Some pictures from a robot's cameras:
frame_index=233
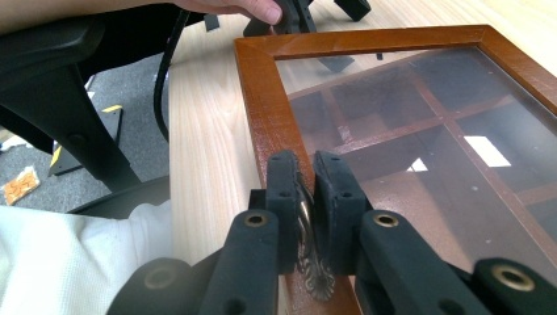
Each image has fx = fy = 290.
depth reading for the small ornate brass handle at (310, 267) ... 9 cm
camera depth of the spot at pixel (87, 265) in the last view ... 30 cm
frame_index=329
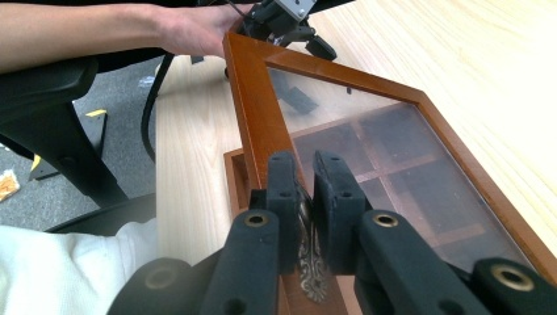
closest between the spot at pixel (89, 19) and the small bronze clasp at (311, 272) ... The small bronze clasp at (311, 272)
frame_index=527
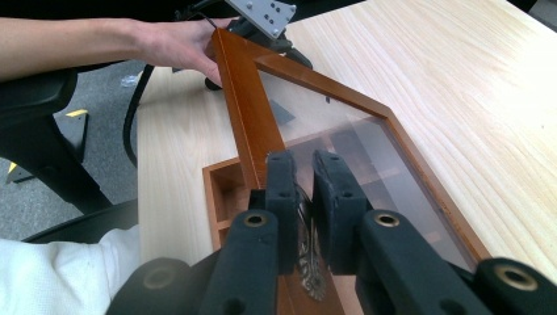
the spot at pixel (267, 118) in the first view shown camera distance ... 17 cm
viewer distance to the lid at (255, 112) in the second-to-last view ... 17 cm
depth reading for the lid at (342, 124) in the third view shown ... 25 cm
